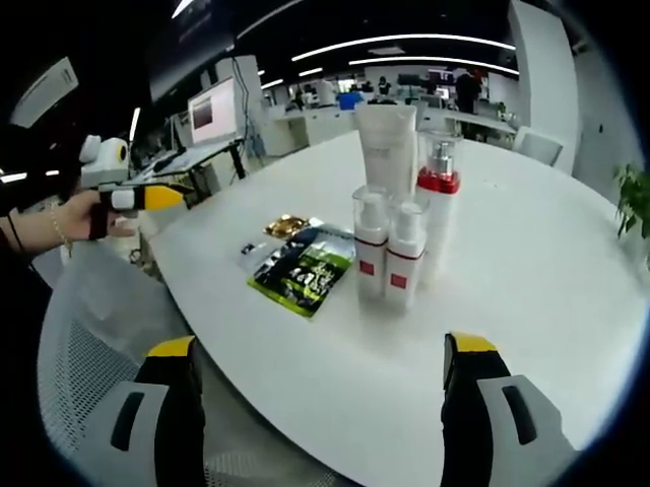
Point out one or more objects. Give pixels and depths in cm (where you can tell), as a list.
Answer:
- white tube [385, 147]: 17.8 cm
- worktop [529, 263]
- taller red-collared bottle [440, 203]: 16.2 cm

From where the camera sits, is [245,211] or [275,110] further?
[275,110]

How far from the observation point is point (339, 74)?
13.094 feet

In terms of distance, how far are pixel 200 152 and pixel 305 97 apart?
168.32 inches

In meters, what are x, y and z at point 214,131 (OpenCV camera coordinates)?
(-0.421, -0.450, 0.687)

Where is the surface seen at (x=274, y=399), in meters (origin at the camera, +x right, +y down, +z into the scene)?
(-0.043, 0.140, 0.156)

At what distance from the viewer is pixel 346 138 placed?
2.970 feet

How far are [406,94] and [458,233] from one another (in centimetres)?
516.6

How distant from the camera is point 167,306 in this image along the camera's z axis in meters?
0.273

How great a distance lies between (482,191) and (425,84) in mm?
4905

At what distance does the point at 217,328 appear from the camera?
22.7 centimetres

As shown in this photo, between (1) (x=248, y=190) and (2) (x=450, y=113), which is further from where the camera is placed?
(2) (x=450, y=113)

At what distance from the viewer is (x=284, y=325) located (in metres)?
0.222

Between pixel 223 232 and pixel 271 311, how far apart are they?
9.43 inches

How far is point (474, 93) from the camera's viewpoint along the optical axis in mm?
2152

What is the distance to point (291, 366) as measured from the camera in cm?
18.2

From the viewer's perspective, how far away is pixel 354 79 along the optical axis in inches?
157.69

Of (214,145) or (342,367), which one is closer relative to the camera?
(342,367)
